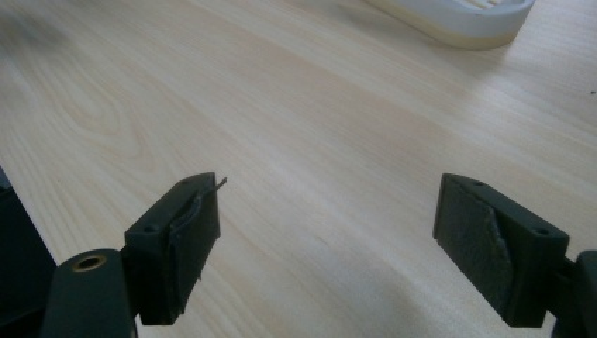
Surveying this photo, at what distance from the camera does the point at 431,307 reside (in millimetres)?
119

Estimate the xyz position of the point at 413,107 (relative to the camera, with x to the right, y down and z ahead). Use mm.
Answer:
(67, -36, 178)

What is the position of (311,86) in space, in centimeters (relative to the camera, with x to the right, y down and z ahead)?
(0.9, -5.3, 19.7)

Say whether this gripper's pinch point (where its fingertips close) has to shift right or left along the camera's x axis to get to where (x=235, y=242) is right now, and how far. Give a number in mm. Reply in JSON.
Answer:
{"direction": "left", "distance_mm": 38}

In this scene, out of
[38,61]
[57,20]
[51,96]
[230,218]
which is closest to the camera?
[230,218]

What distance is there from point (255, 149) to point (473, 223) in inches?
4.71

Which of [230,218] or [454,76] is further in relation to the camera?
[454,76]

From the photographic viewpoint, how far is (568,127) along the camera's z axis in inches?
6.20

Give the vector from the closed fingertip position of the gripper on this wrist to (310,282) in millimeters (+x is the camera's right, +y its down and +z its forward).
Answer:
(-4, 42, 18)

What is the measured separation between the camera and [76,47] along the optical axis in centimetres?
25.9

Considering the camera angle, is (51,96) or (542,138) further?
(51,96)

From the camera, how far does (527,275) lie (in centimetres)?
6.5

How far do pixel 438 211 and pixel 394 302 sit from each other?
0.046 meters

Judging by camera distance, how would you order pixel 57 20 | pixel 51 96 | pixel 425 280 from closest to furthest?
pixel 425 280, pixel 51 96, pixel 57 20

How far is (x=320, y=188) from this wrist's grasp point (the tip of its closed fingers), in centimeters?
4.4

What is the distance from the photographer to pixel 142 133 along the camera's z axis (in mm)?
193

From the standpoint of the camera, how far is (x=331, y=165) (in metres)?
0.162

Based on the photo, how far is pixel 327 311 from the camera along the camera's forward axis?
123mm

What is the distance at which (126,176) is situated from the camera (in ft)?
0.574

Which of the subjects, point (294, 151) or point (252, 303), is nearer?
point (252, 303)

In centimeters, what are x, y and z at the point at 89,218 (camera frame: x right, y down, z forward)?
(-11.1, 2.7, 16.2)

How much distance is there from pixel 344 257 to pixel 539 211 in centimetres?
9.0

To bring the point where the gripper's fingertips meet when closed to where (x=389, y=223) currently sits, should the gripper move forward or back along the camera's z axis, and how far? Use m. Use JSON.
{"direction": "forward", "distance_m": 0.028}

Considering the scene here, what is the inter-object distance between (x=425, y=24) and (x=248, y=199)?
177mm

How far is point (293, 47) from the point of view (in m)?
0.223

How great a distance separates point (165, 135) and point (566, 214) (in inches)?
8.30

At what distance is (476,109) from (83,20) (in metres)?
0.338
